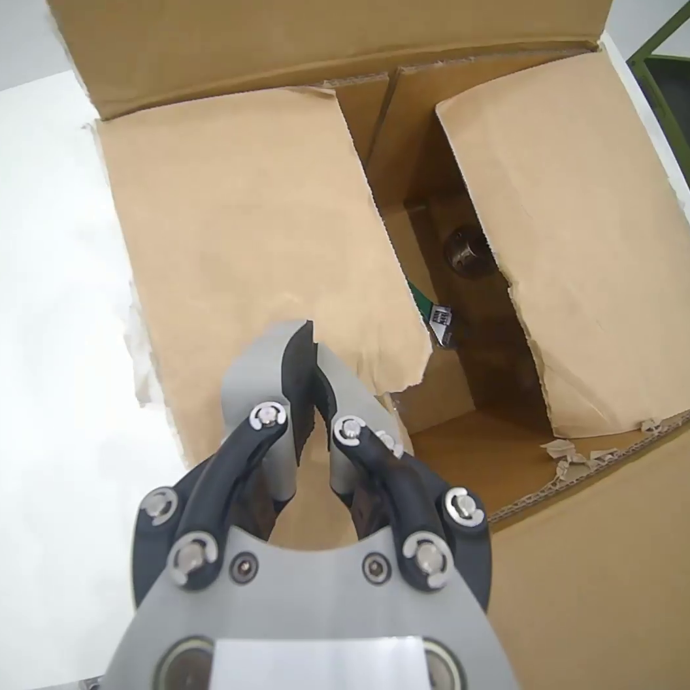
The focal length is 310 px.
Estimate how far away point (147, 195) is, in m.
0.142
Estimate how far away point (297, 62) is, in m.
0.150
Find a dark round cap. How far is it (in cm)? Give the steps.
Pixel: (461, 253)
Edges: (459, 228), (477, 278)
Size in pixels = sqrt((477 - 459)**2 + (278 - 228)**2) = 53 px
True size ~ 5.5 cm
Depth = focal length * true size / size in pixels = 310 * 5.5 / 53 = 32.2 cm
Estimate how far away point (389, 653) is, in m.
0.051
